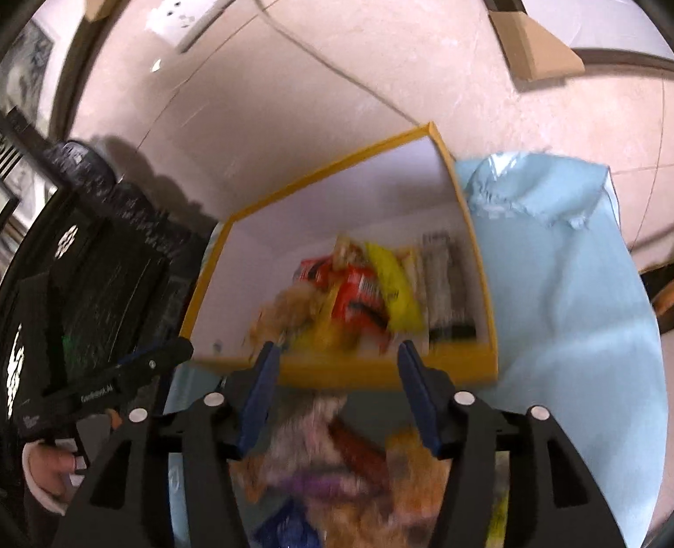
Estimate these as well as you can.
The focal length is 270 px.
camera depth of the blue cloth seen at (562, 298): 18 centimetres
